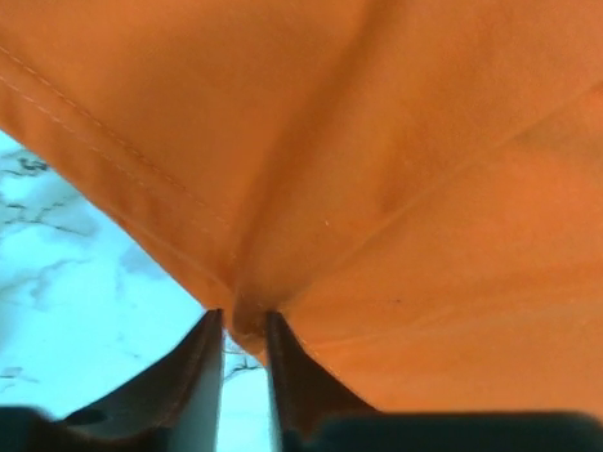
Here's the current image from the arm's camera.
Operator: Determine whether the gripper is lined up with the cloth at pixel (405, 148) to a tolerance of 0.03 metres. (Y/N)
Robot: N
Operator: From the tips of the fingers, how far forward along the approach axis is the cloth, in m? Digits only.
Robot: 0.023
